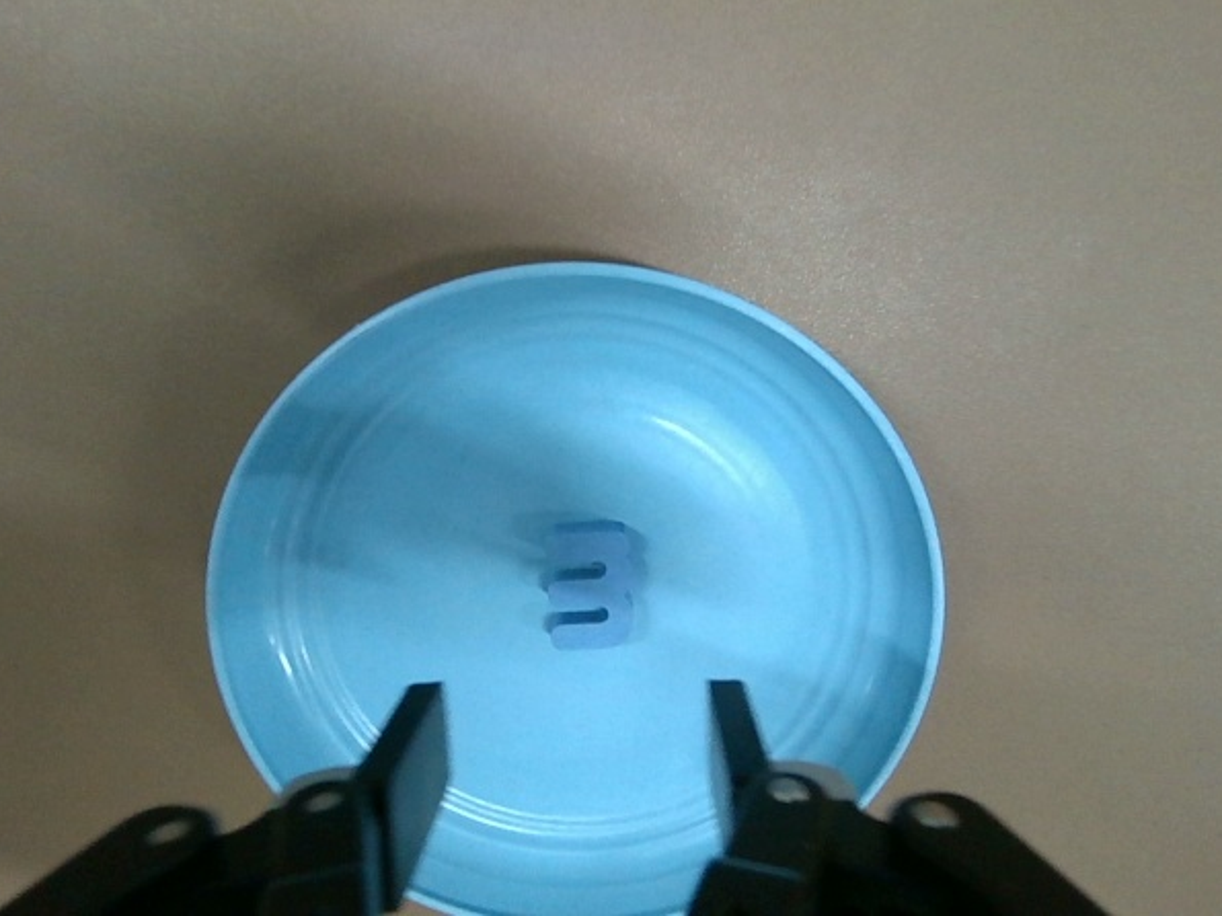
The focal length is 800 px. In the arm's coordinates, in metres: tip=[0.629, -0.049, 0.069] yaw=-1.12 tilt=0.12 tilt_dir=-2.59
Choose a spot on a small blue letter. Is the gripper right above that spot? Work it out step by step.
Small blue letter: at (592, 588)
Going straight down, the gripper lands at: (585, 586)
Error right in the picture ≈ 0.002 m
Error up in the picture ≈ -0.001 m
Picture right, in the arm's axes = (cos(yaw), sin(yaw)) = (cos(-1.12), sin(-1.12)) = (0.436, -0.900)
Picture up, in the arm's axes = (-sin(yaw), cos(yaw)) = (0.900, 0.436)
Move = error right × picture right + error up × picture up = 0.002 × (0.436, -0.900) + (-0.001) × (0.900, 0.436) = (0.000, -0.002) m
New position = tip + move = (0.629, -0.049) + (0.000, -0.002) = (0.629, -0.051) m
Length of the move = √(0.000² + (-0.002)²) = 0.002 m
Lined up (within 0.02 m)? 0.002 < 0.02, so yes
